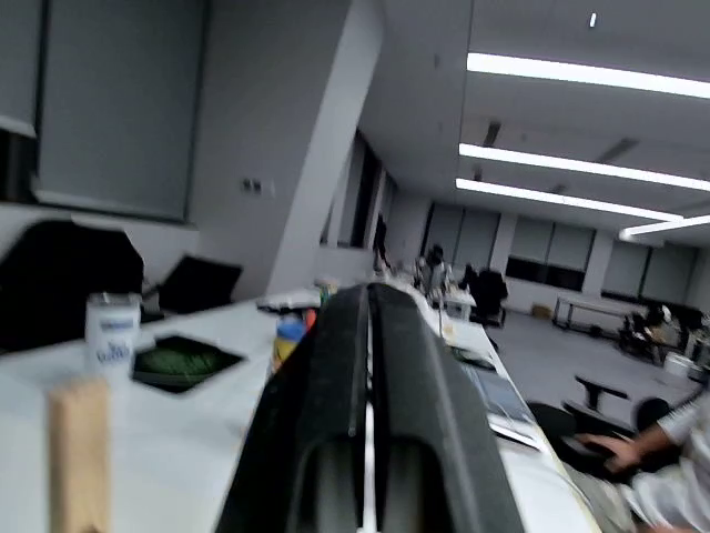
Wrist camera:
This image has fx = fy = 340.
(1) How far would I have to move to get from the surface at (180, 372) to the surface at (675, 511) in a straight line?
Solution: As the crow flies, the surface at (180, 372) to the surface at (675, 511) is 1237mm.
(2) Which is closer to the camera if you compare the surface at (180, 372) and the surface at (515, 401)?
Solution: Of the surface at (180, 372) and the surface at (515, 401), the lower depth value goes to the surface at (180, 372).
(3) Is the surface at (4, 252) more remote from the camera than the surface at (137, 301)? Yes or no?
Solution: Yes
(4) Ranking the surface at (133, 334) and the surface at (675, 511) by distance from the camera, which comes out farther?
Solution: Given the surface at (133, 334) and the surface at (675, 511), the farther one from the lens is the surface at (675, 511).
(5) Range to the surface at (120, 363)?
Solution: The surface at (120, 363) appears at a camera distance of 657mm.
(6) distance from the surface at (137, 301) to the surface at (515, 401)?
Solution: The distance separating the surface at (137, 301) and the surface at (515, 401) is roughly 1021mm.
